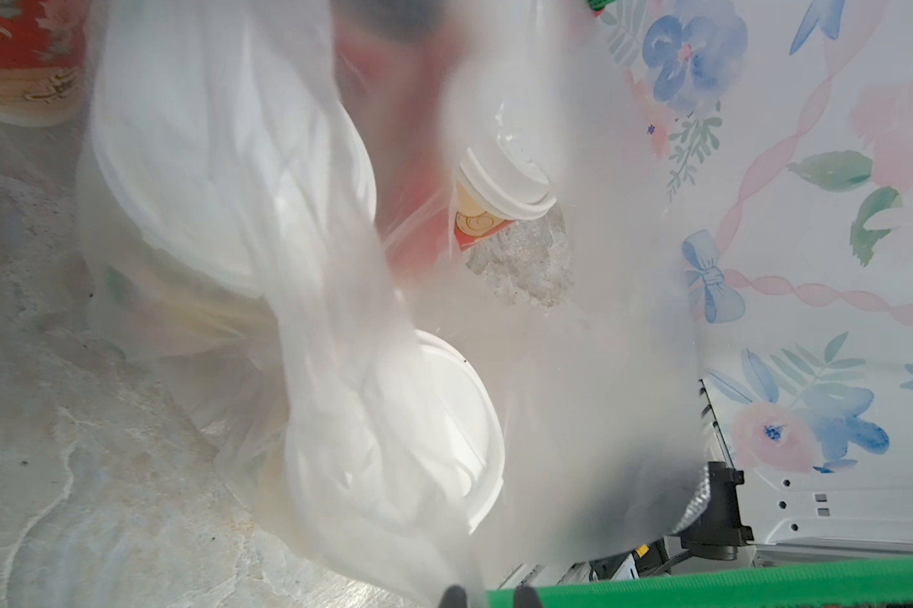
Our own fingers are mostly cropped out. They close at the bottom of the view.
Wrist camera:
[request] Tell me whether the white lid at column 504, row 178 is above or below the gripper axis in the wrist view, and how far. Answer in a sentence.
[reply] Viewed through the wrist-mounted camera, the white lid at column 504, row 178 is displaced vertically from the gripper's boresight by 6.2 cm up.
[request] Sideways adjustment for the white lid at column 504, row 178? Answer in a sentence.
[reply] The sideways correction needed to align the end effector with the white lid at column 504, row 178 is 0.4 cm right.
